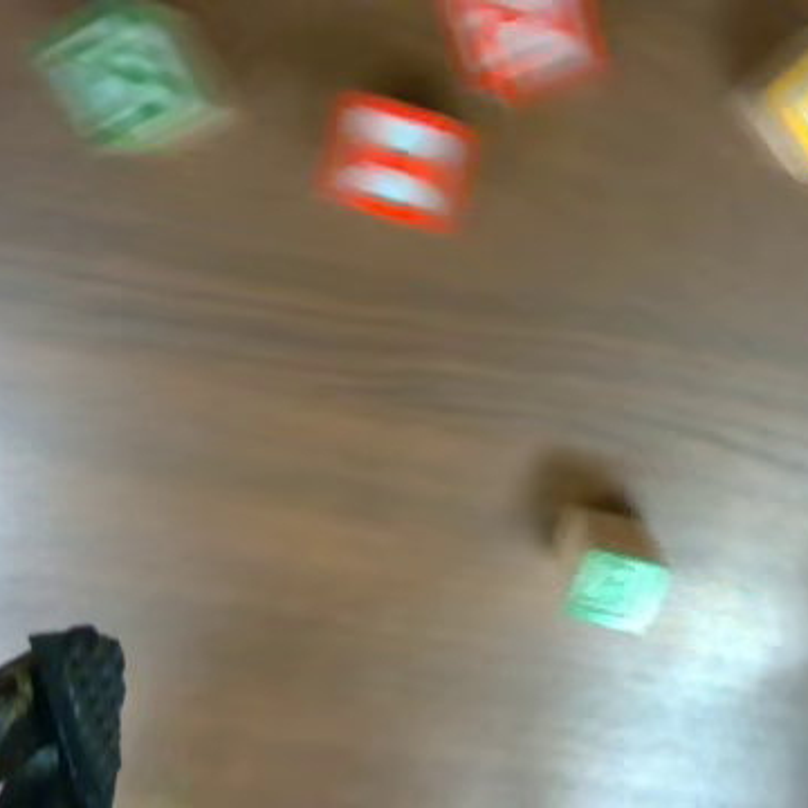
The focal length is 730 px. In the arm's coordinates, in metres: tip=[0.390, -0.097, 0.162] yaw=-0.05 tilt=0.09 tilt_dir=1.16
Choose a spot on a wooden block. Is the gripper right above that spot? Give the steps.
Wooden block: at (611, 557)
Going straight down, the gripper lands at: (464, 323)
Offset right in the picture ≈ 0.052 m
Offset up in the picture ≈ -0.078 m
Picture right, in the arm's axes = (cos(yaw), sin(yaw)) = (cos(-0.05), sin(-0.05)) = (0.999, -0.050)
Picture up, in the arm's axes = (-sin(yaw), cos(yaw)) = (0.050, 0.999)
Move = offset right * picture right + offset up * picture up = 0.052 * (0.999, -0.050) + (-0.078) * (0.050, 0.999) = (0.048, -0.081) m
Goal = tip + move = (0.390, -0.097) + (0.048, -0.081) = (0.438, -0.178) m
Length of the move = sqrt(0.048^2 + (-0.081)^2) = 0.094 m
Lined up (within 0.02 m)? 0.094 >= 0.02, so no
